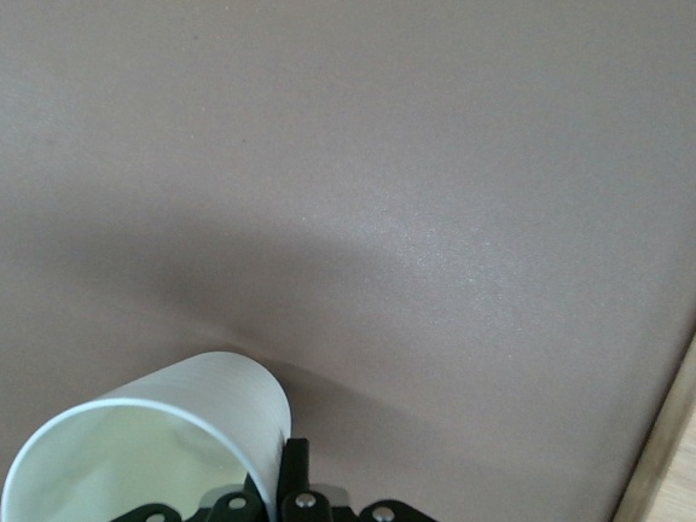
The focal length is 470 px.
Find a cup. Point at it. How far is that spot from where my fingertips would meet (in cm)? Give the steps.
Where the fingertips would meet: at (281, 462), depth ≈ 16.4 cm
Cup: at (179, 434), depth ≈ 19.5 cm
Forward = object depth − fingertip depth = 19.5 − 16.4 = 3.1 cm
Right of the fingertips ≈ -4.5 cm
Down from the fingertips ≈ 0.0 cm
Total distance = √(forward² + right² + down²) = √(3.1² + (-4.5)² + 0.0²) = 5.5 cm
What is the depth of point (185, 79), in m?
0.200
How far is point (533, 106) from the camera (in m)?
0.195
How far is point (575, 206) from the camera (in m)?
0.197
